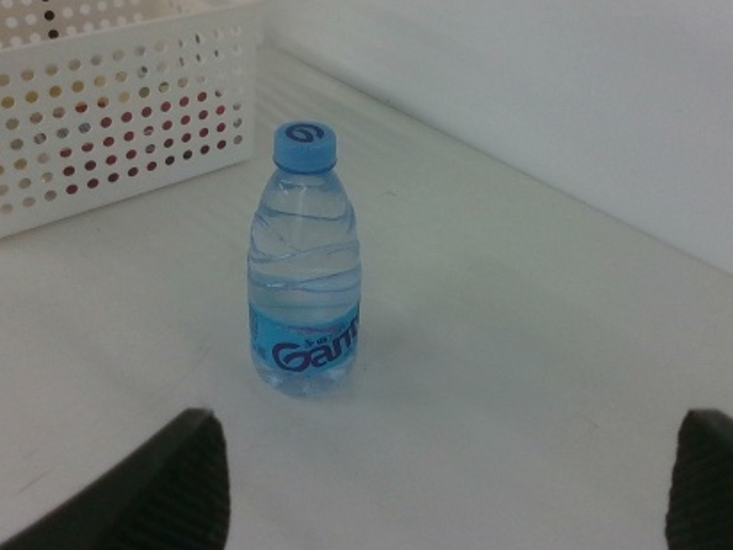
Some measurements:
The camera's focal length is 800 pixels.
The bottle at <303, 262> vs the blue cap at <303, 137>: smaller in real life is the blue cap.
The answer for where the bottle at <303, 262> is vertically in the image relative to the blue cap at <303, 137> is down.
